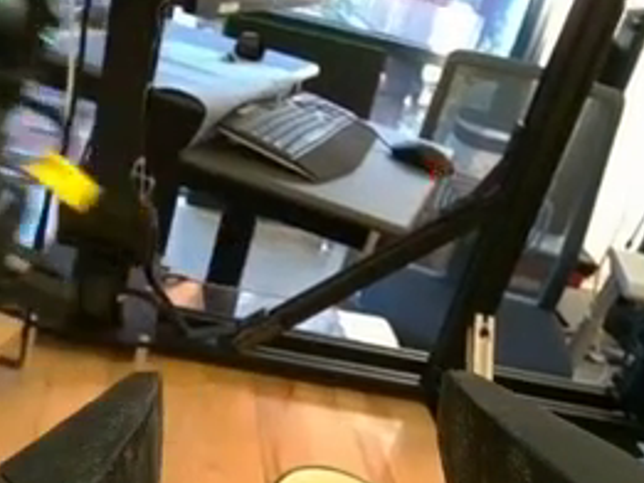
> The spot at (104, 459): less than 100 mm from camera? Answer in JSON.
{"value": true}
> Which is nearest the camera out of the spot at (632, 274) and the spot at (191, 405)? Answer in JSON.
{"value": "spot at (191, 405)"}
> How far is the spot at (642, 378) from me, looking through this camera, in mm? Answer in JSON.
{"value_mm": 922}
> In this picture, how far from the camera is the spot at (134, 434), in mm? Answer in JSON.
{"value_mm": 82}
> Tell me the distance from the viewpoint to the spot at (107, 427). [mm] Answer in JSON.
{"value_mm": 83}
